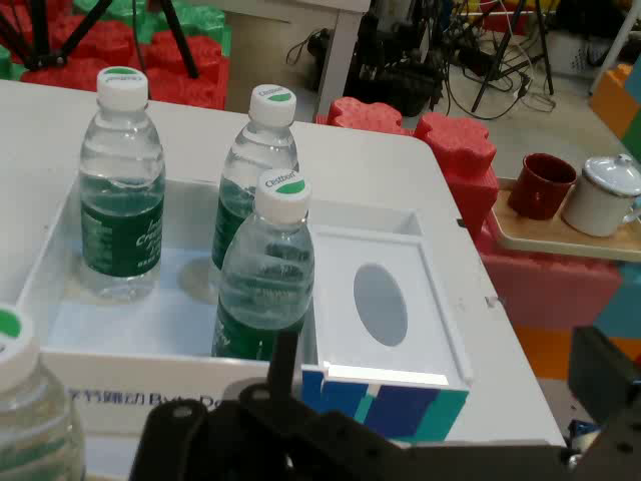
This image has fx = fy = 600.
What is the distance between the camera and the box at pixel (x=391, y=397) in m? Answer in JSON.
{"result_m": 0.402}
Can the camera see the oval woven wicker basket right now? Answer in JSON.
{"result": false}
